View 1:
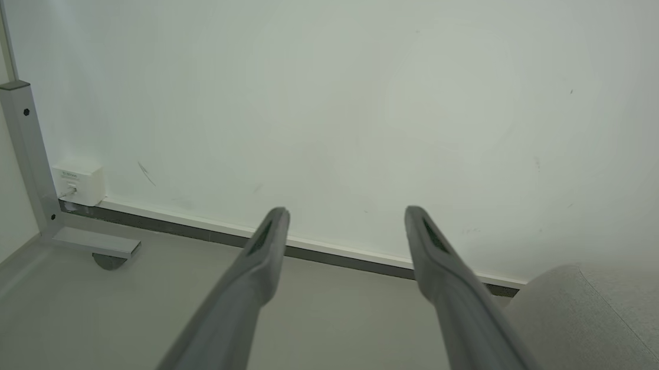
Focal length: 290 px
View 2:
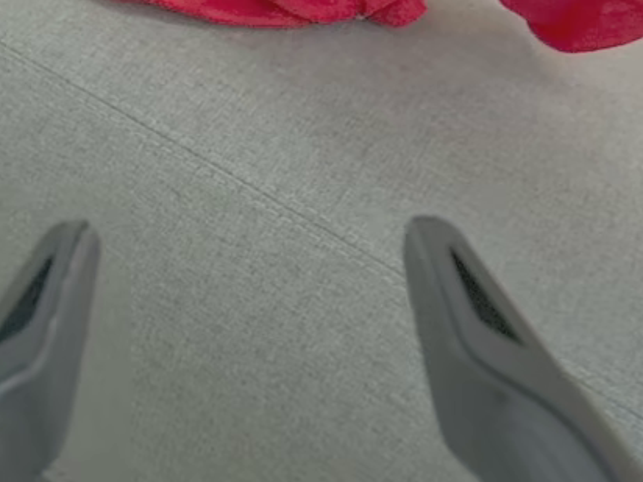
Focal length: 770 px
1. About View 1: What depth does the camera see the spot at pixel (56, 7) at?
About 532 mm.
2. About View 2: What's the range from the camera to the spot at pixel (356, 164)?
About 325 mm from the camera.
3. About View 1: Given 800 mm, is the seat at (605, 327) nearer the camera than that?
yes
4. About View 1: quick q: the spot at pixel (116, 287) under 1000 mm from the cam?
yes
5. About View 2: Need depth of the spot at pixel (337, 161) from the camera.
It's about 324 mm away.
